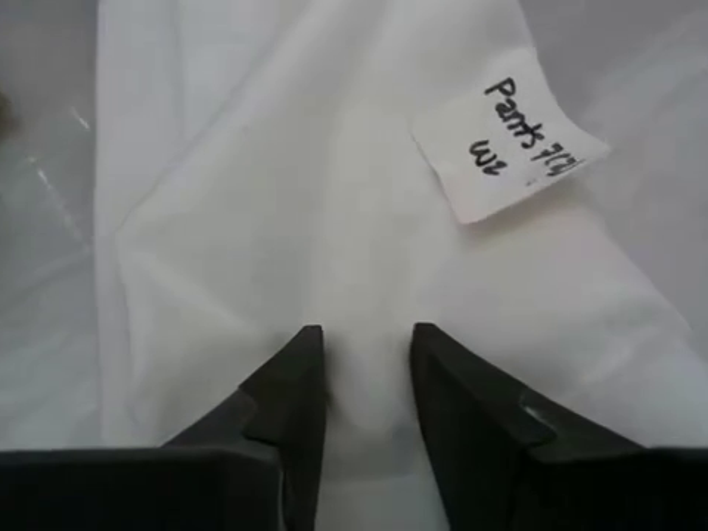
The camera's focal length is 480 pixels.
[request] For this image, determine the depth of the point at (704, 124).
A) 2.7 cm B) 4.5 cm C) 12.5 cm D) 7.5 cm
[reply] C
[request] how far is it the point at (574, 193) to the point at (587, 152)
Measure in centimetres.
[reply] 1.0 cm
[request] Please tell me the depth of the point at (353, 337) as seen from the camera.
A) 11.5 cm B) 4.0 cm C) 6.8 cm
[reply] A
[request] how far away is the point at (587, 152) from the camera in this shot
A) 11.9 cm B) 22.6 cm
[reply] A
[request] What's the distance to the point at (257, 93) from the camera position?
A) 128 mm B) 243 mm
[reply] A
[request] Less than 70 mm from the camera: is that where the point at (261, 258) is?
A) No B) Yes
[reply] A
